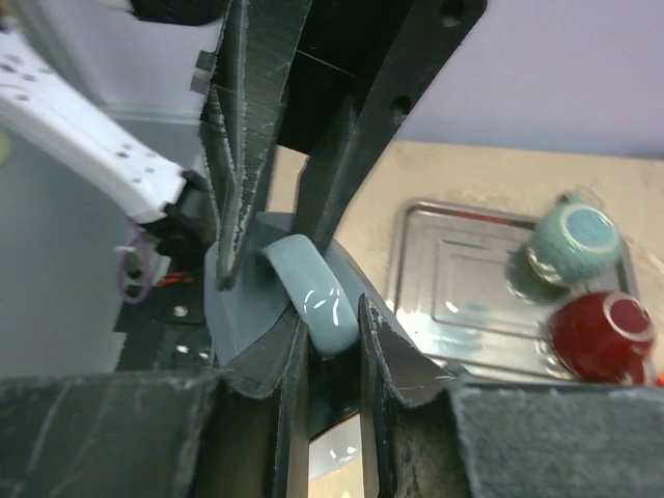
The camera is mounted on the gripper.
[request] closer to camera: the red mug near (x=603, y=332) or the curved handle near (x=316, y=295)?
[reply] The curved handle
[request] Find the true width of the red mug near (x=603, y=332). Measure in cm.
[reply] 11.4 centimetres
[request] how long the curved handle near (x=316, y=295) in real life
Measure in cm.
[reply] 4.1 centimetres
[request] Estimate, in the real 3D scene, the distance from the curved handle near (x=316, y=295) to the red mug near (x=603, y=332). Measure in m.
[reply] 0.473 metres
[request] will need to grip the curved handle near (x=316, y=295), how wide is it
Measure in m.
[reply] 0.015 metres
